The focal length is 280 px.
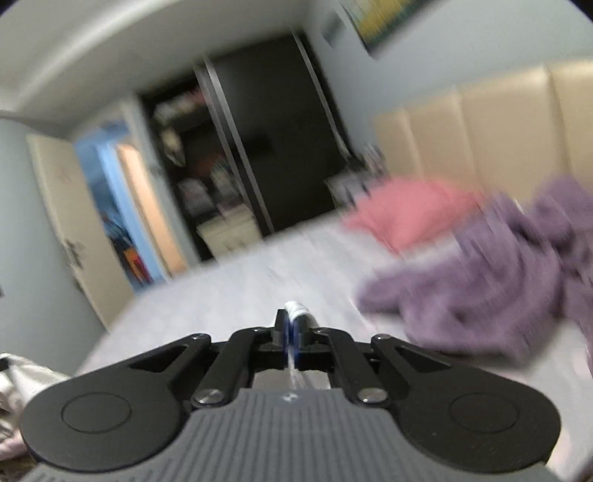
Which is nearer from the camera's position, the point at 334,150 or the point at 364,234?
the point at 364,234

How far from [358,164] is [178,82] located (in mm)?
2032

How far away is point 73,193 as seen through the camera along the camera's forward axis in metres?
2.075

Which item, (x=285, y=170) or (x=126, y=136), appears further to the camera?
(x=126, y=136)

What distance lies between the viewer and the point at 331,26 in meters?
1.673

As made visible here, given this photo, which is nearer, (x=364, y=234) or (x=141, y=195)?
(x=364, y=234)

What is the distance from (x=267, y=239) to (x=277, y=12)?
7.703ft

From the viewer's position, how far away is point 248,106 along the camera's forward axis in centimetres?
240.2

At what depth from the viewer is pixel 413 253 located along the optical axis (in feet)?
3.020

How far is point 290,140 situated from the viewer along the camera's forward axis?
255.2 centimetres

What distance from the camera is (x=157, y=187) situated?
2467 millimetres

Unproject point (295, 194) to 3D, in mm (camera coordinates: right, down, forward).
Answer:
(10, -535, 2691)

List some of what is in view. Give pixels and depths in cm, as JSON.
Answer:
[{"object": "purple garment", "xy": [481, 274], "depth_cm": 45.4}]

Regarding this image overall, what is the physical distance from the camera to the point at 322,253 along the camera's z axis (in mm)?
1263

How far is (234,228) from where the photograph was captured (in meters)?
2.820

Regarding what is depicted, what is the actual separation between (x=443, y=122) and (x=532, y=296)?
3.265 ft

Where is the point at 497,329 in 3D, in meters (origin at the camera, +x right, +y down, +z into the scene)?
(0.339, 0.134, 0.359)

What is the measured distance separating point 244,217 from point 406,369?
2805mm
